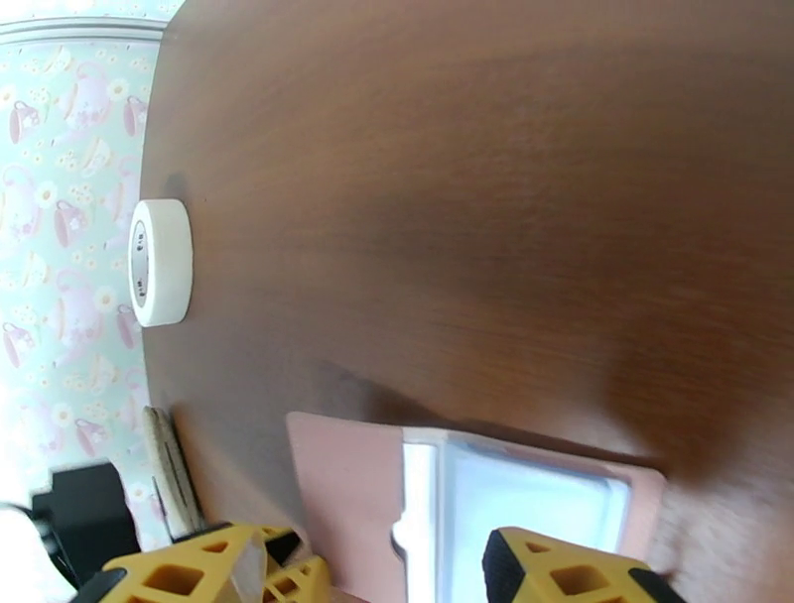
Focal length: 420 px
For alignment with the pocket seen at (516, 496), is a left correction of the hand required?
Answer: no
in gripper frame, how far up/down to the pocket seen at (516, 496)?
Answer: down: 24 mm
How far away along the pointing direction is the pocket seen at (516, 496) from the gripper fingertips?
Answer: 31 mm
